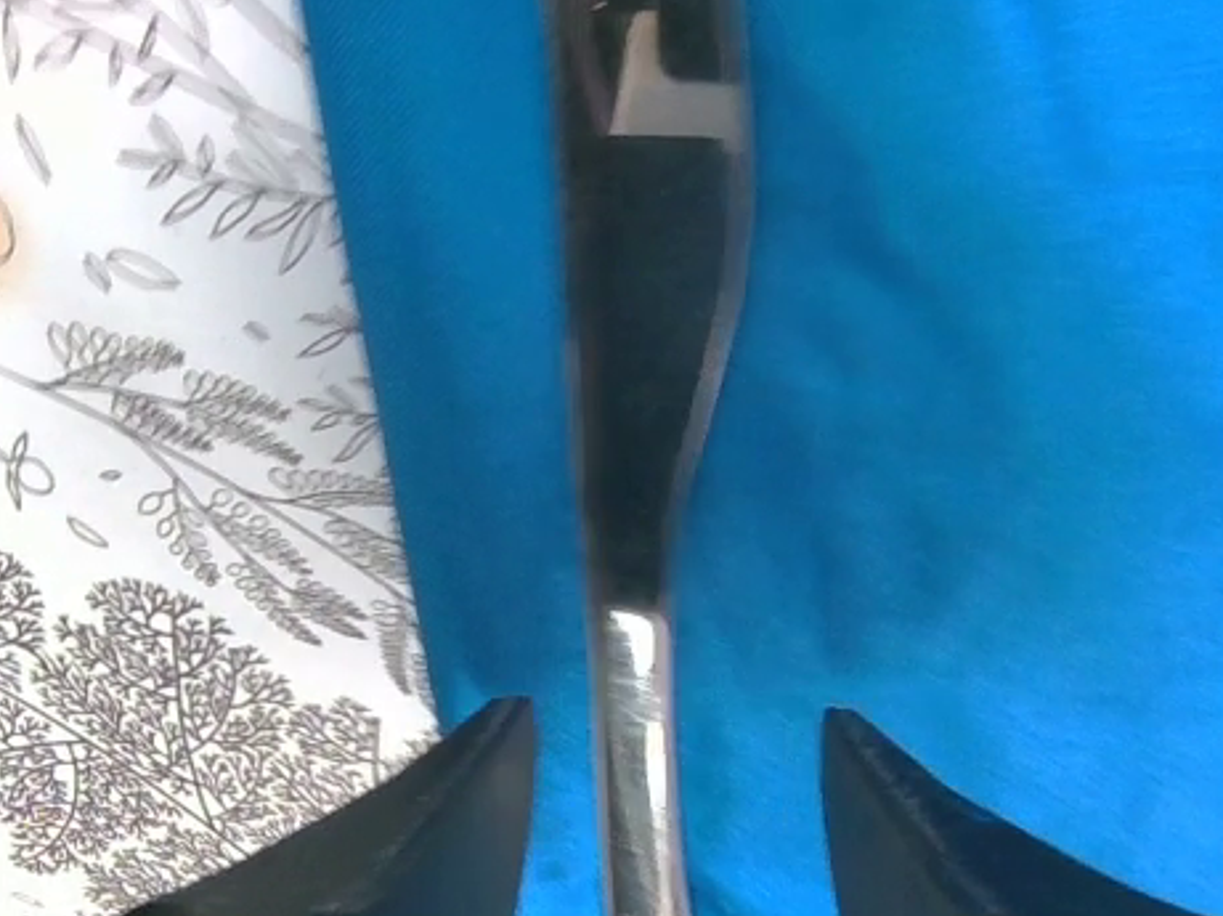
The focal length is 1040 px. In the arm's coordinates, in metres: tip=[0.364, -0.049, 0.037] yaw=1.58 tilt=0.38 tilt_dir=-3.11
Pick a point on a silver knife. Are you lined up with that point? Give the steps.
Silver knife: pixel (645, 35)
Spot straight below the gripper: (675, 672)
Gap right in the image ≈ -0.003 m
Gap up in the image ≈ 0.087 m
Image right, in the arm's axes = (cos(yaw), sin(yaw)) = (cos(1.58), sin(1.58)) = (-0.009, 1.000)
Image up, in the arm's axes = (-sin(yaw), cos(yaw)) = (-1.000, -0.009)
Move = gap right × image right + gap up × image up = -0.003 × (-0.009, 1.000) + 0.087 × (-1.000, -0.009) = (-0.087, -0.004) m
Goal = tip + move = (0.364, -0.049) + (-0.087, -0.004) = (0.277, -0.053) m
Length of the move = √((-0.087)² + (-0.004)²) = 0.087 m
Lined up (within 0.02 m)? 0.087 ≥ 0.02, so no
